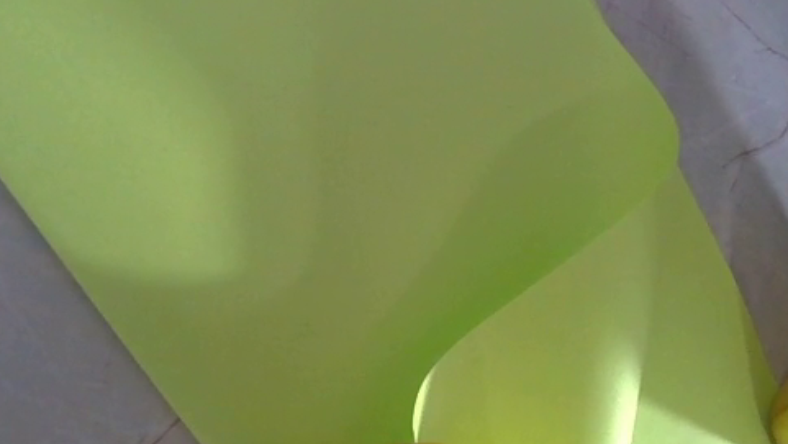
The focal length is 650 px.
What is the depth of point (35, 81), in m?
0.08
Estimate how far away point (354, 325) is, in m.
0.10
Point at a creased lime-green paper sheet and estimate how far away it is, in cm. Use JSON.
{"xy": [310, 100], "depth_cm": 9.6}
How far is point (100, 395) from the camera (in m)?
0.09
